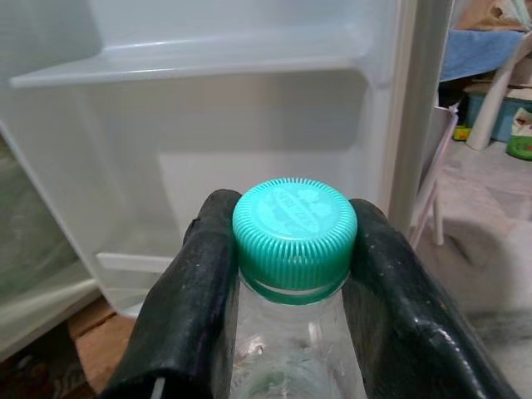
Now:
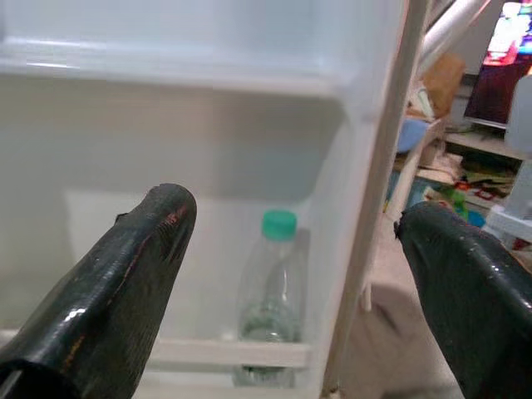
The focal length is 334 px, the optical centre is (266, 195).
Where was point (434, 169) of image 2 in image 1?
[529, 88]
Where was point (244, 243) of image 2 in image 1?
hidden
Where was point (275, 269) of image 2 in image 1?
hidden
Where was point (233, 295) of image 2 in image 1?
hidden
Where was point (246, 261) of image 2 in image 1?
hidden
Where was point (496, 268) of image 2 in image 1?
on the gripper
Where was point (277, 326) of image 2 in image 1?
hidden
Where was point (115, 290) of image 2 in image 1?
on the gripper
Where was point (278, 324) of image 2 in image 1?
hidden
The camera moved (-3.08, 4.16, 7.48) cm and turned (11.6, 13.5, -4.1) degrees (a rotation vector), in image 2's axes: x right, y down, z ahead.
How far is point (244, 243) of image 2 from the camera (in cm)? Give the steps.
Same point in image 1: hidden, so can't triangulate
Depth by eye ≈ 30.2 cm
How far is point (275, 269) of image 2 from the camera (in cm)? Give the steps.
Same point in image 1: hidden, so can't triangulate
Depth by eye ≈ 30.6 cm
